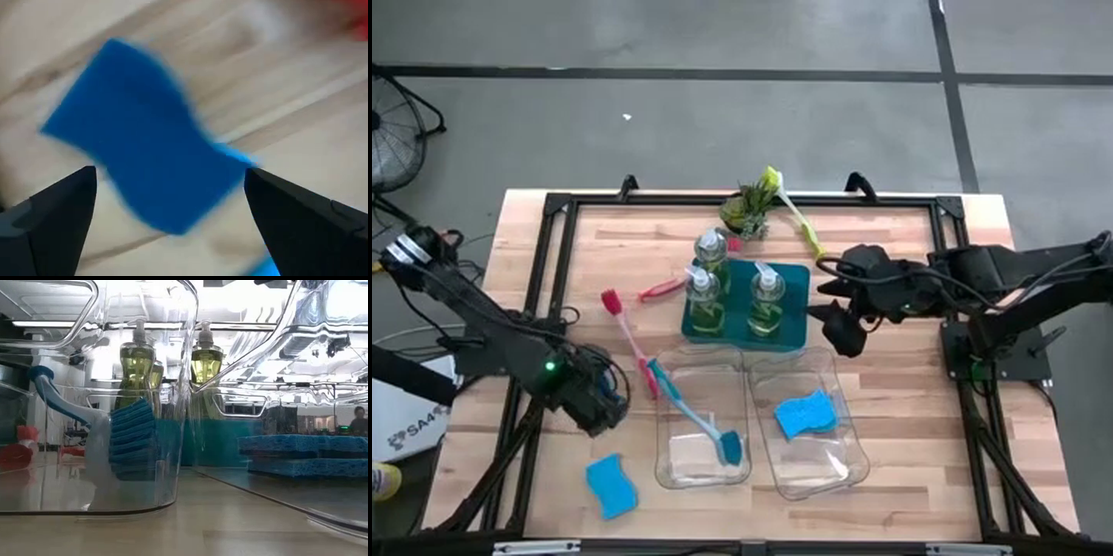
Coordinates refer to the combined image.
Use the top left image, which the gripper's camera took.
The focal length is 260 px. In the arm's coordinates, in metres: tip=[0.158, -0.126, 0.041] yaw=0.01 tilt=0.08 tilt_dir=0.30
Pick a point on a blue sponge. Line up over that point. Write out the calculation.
Blue sponge: pixel (146, 165)
Spot straight below the gripper: (163, 145)
Offset right in the picture ≈ -0.010 m
Offset up in the picture ≈ -0.012 m
Picture right, in the arm's axes = (cos(yaw), sin(yaw)) = (cos(0.01), sin(0.01)) = (1.000, 0.010)
Picture up, in the arm's axes = (-sin(yaw), cos(yaw)) = (-0.010, 1.000)
Move = offset right × picture right + offset up × picture up = -0.010 × (1.000, 0.010) + (-0.012) × (-0.010, 1.000) = (-0.010, -0.012) m
Target = tip + move = (0.158, -0.126) + (-0.010, -0.012) = (0.148, -0.138) m
Length of the move = √((-0.010)² + (-0.012)²) = 0.016 m
Already lined up (within 0.02 m)? 0.016 < 0.02, so yes
